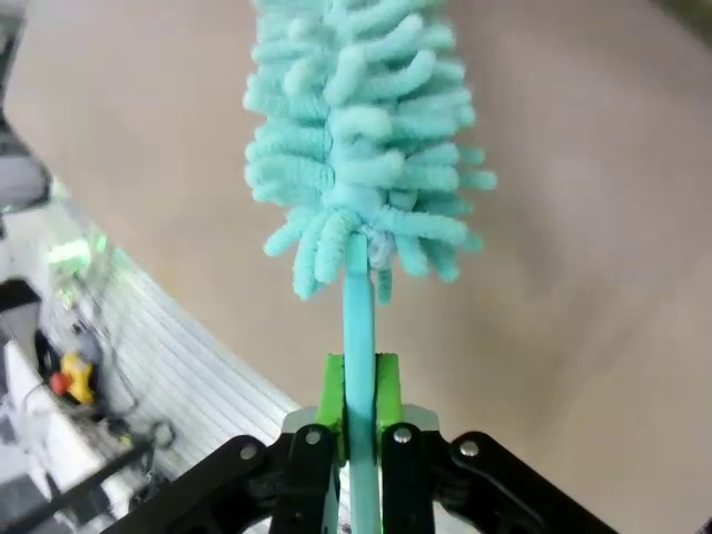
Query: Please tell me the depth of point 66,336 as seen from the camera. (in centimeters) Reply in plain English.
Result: The distance from the camera to point 66,336 is 71.7 centimeters.
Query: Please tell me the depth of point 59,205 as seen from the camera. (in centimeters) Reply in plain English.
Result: The distance from the camera to point 59,205 is 58.9 centimeters.
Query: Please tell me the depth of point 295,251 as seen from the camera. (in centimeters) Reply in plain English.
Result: The distance from the camera to point 295,251 is 32.5 centimeters.
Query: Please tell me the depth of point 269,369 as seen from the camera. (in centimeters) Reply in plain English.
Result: The distance from the camera to point 269,369 is 35.8 centimeters.
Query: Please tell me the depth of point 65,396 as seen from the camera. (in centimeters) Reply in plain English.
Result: The distance from the camera to point 65,396 is 68.8 centimeters.
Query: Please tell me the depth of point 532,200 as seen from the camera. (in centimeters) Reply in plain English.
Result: The distance from the camera to point 532,200 is 25.6 centimeters.
